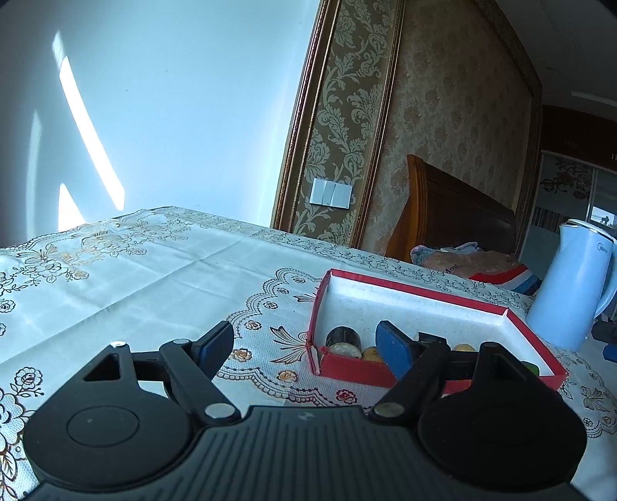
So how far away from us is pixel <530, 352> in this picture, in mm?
approximately 296mm
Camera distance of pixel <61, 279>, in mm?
approximately 256mm
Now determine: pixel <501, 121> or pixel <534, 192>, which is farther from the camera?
pixel <534, 192>
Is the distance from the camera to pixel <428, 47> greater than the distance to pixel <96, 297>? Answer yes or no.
yes
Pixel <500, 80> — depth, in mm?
approximately 1506mm
